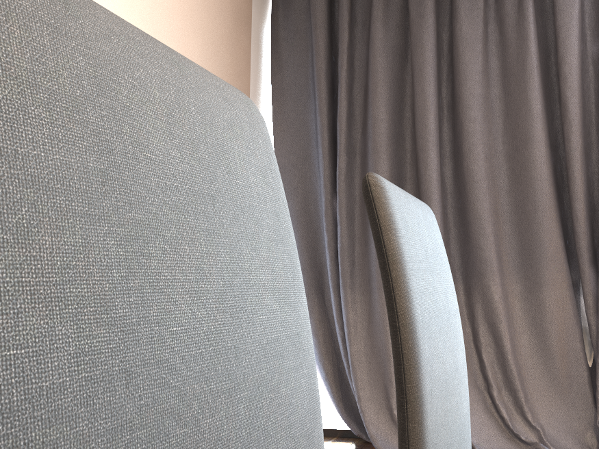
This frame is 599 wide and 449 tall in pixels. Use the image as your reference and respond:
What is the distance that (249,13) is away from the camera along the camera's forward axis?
10.5 feet

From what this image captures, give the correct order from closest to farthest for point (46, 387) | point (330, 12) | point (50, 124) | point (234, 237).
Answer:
point (46, 387)
point (50, 124)
point (234, 237)
point (330, 12)

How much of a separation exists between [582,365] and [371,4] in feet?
7.15

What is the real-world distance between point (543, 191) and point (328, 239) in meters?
1.13

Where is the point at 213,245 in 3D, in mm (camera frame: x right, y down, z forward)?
(-53, 13, 385)

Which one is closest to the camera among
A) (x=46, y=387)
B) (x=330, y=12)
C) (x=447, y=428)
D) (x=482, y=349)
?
(x=46, y=387)

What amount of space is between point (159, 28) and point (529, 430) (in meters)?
2.39

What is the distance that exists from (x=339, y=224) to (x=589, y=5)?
68.5 inches

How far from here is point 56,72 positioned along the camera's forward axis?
0.30 m

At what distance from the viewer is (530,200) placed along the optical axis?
9.47 feet

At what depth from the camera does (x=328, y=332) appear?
3.27 metres

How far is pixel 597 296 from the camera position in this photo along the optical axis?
2761 millimetres

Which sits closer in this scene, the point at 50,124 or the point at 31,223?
the point at 31,223

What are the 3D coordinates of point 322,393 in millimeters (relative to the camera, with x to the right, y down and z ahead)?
(134, 955, 3431)

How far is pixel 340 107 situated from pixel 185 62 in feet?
9.36

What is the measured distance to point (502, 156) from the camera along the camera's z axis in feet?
9.89

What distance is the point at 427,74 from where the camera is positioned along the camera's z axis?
304cm

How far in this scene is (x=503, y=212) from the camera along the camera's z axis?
298 centimetres

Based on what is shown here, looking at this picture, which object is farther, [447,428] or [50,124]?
[447,428]

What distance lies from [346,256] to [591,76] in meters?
1.57

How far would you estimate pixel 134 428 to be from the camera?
11.5 inches

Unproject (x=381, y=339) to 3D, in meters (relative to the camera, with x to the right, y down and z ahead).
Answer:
(0.40, 0.56, 2.92)
